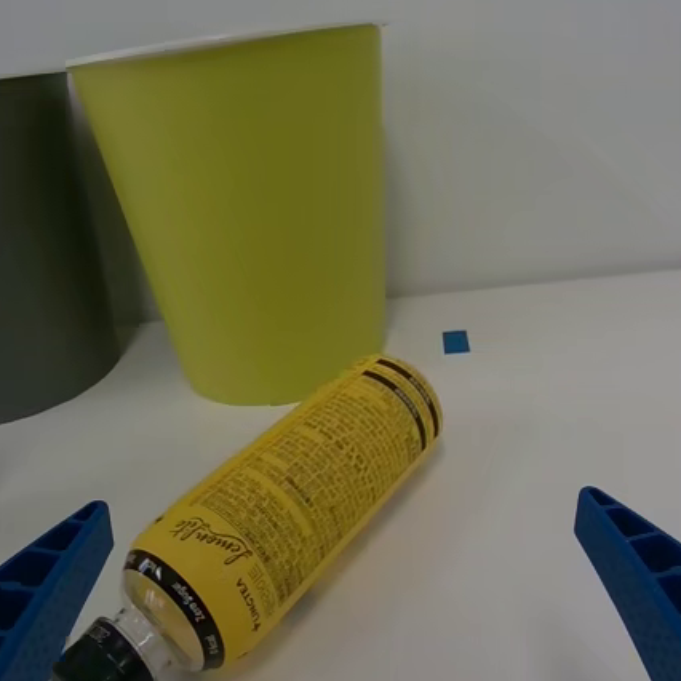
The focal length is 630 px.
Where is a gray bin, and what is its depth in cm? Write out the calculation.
Location: (29, 250)
Opposite edges: (41, 75), (41, 410)
Size in the image = 410 - 75 = 335 px
True size ≈ 23.5 cm
Depth = focal length * true size / size in the image = 630 * 23.5 / 335 = 44.2 cm
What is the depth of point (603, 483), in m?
0.318
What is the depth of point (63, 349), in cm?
46.5
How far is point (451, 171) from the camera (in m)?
0.522
